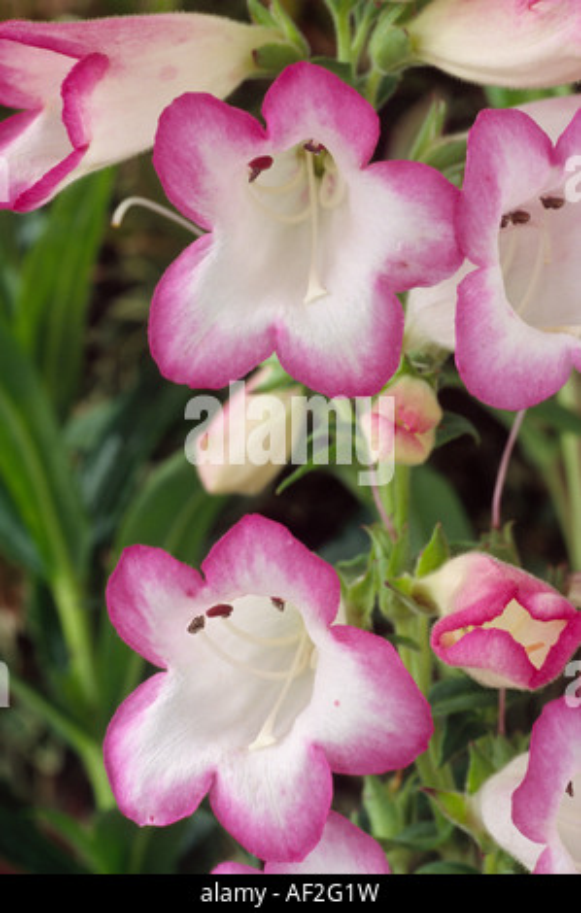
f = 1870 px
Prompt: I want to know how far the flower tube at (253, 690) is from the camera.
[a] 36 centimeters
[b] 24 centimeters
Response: b

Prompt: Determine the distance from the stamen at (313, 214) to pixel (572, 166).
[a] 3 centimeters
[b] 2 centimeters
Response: a

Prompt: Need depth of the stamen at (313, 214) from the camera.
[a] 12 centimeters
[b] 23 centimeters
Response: b

